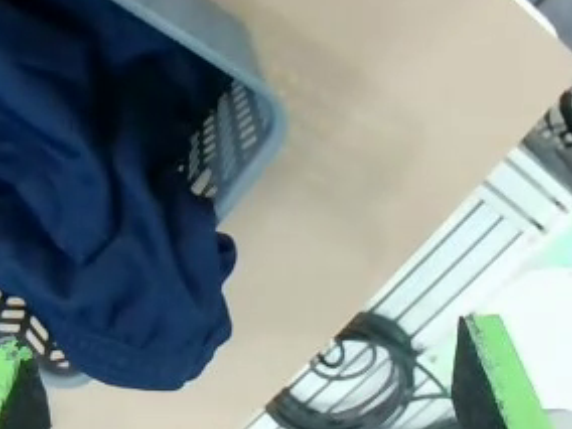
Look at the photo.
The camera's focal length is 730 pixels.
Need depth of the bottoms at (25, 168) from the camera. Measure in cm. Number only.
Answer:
39.2
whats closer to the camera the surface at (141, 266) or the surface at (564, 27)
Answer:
surface at (141, 266)
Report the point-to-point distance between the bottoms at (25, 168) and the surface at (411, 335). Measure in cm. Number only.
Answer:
48.5
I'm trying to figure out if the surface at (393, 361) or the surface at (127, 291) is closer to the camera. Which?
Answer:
surface at (127, 291)
